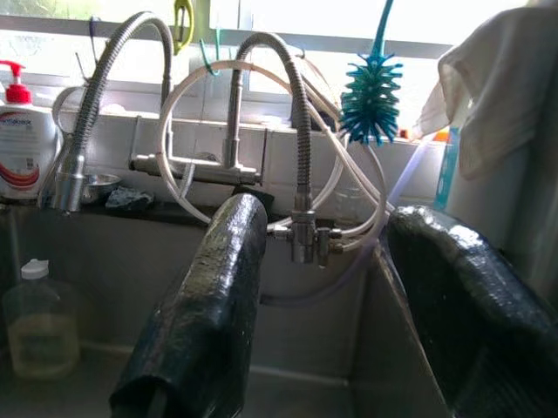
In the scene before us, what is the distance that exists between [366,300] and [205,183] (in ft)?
0.90

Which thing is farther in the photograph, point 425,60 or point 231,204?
point 425,60

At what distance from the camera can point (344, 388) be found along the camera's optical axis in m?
0.49

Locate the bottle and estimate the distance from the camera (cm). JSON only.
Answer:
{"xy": [34, 322], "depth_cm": 46.3}

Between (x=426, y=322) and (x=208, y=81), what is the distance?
1.557ft

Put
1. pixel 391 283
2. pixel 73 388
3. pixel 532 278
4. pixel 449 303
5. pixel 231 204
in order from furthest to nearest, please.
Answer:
pixel 73 388 → pixel 391 283 → pixel 532 278 → pixel 231 204 → pixel 449 303

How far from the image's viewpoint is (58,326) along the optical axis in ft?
1.56

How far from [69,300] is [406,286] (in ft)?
1.73

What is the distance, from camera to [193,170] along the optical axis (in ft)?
1.54

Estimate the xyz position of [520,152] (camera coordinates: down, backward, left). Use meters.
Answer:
(-0.049, -0.331, -0.237)

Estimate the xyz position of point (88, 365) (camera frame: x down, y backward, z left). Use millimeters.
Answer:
(247, -509, 289)

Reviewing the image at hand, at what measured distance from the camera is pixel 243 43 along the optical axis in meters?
0.42

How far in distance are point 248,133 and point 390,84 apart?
0.710 feet

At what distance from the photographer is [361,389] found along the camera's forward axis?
406mm

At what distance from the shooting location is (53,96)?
1.682 feet

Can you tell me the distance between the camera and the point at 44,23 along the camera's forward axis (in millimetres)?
500

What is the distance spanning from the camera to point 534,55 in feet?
1.05

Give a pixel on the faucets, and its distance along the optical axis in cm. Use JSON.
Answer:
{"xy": [230, 131], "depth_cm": 46.3}

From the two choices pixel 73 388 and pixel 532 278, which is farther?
pixel 73 388
